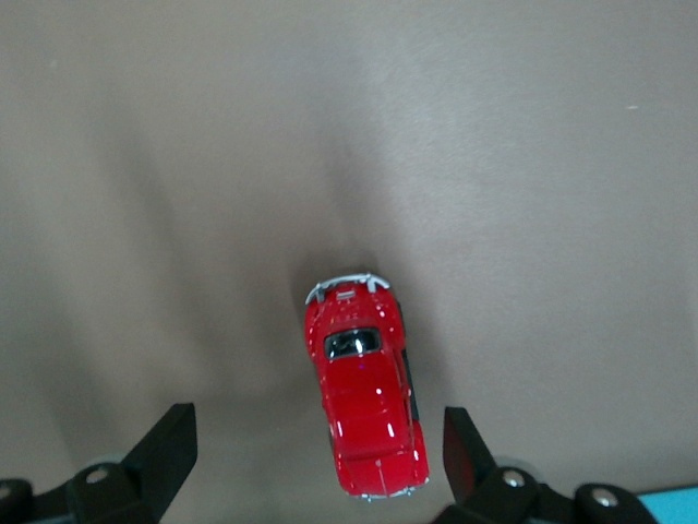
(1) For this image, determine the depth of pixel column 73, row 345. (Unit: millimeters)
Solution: 216mm
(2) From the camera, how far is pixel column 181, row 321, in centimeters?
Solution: 21.2cm
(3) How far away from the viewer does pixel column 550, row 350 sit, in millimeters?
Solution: 211mm
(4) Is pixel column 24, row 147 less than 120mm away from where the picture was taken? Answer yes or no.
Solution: No
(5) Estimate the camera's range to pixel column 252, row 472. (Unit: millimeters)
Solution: 227mm
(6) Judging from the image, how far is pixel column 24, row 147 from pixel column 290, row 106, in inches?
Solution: 5.1in
